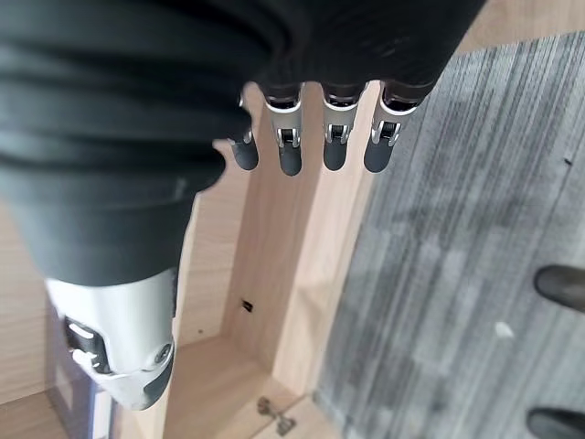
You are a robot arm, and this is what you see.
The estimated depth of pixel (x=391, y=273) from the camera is 25.6 in.
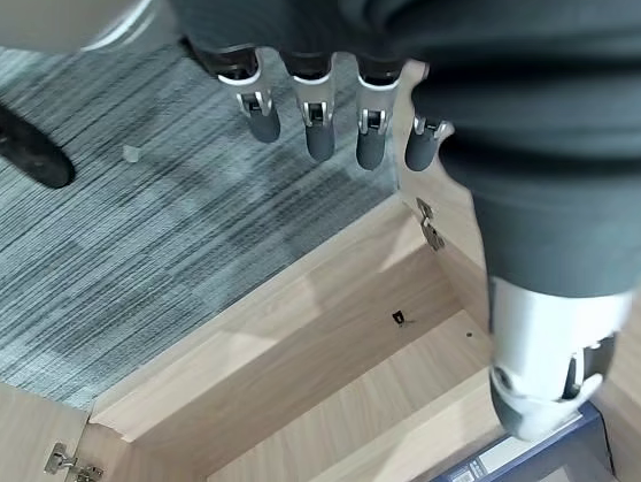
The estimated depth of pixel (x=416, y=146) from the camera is 6.3 in.
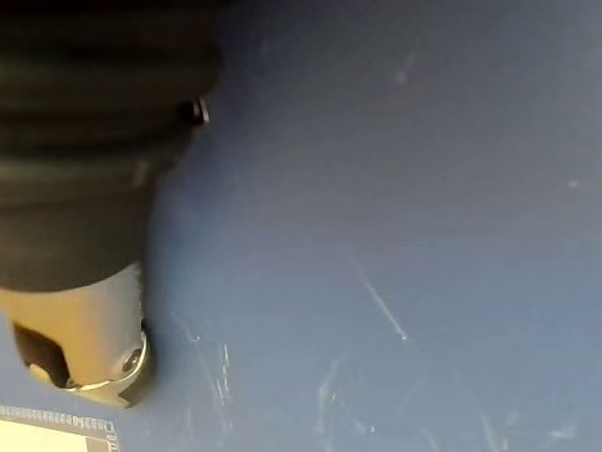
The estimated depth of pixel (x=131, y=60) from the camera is 2.5 in.
